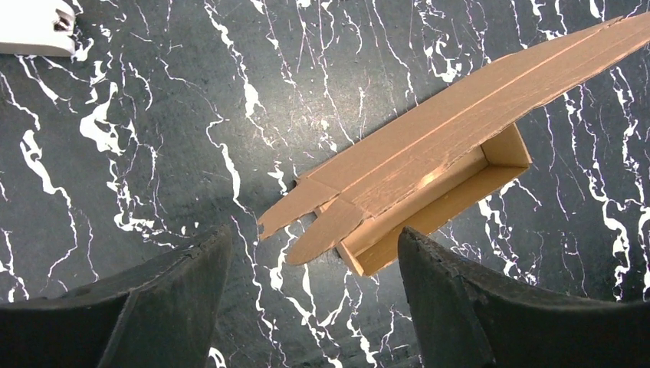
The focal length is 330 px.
- distance from camera to the point at <431, 277>: 104 mm.
- distance from camera to the point at <467, 227>: 334 mm.
- the point at <473, 279> distance from lens: 82 mm.
- the point at <135, 167> depth value: 275 mm.
- the point at <95, 206> z-depth: 272 mm.
- distance camera to the point at <110, 146>: 271 mm.
- the point at <169, 280> distance from lens: 86 mm.
